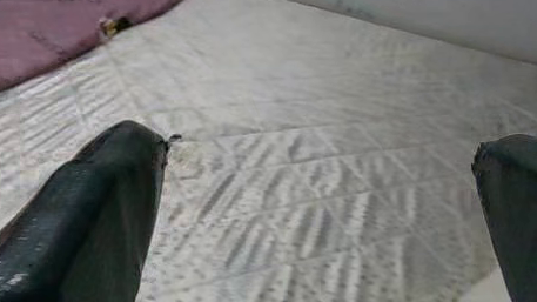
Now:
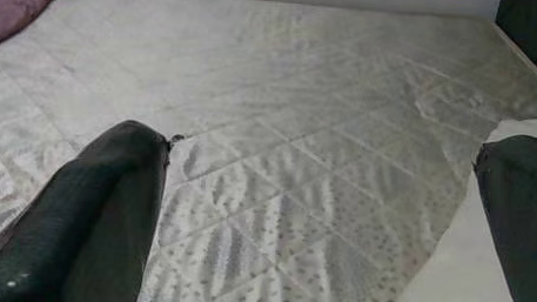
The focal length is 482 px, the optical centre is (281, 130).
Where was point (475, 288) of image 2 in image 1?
out of view
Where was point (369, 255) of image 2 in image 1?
[442, 258]
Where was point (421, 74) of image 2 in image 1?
[516, 116]
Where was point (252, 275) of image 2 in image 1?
[336, 250]
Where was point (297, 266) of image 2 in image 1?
[377, 252]
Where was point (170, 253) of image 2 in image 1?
[271, 216]
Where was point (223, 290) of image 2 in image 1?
[311, 255]
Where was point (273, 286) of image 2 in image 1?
[353, 262]
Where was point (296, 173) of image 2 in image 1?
[385, 177]
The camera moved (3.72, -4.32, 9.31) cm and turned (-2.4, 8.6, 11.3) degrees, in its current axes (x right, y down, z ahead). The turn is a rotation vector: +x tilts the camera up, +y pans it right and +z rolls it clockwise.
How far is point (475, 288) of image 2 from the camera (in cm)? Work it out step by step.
Match in image 1: out of view, so can't triangulate
Depth: about 40.0 cm
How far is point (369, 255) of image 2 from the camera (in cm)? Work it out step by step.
Match in image 1: (442, 258)
Lens distortion: small
With the camera's turn undone = (442, 258) rotated by (2.4, -8.6, -11.3) degrees = (383, 207)
Disparity in y = 207 - 255 = -48 px
Pixels from centre = 207 - 130 = 77 px
Depth = (focal length * move down - pixels from centre * move ahead) / disparity = (482 * (-4.32) - 77 * 9.31) / (-48) = (-2082.24 - 716.87) / (-48) = -2799.11 / (-48) = 58.3 cm
